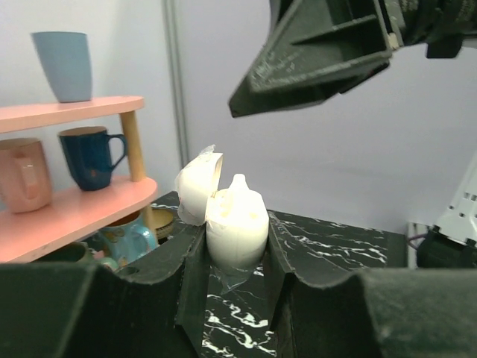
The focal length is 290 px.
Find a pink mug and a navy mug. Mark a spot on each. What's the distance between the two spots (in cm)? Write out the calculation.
Pink mug: at (25, 183), depth ~ 44.1 cm
Navy mug: at (85, 145), depth ~ 51.3 cm
Offset in the image plane ~ 8.6 cm
Depth offset = 51.3 - 44.1 = 7.2 cm
Straight-line distance = sqrt(offset in the image plane**2 + depth offset**2) = sqrt(8.6**2 + 7.2**2) = 11.2 cm
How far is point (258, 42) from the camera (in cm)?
79.8
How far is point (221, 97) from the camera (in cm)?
90.6
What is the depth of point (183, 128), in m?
1.005
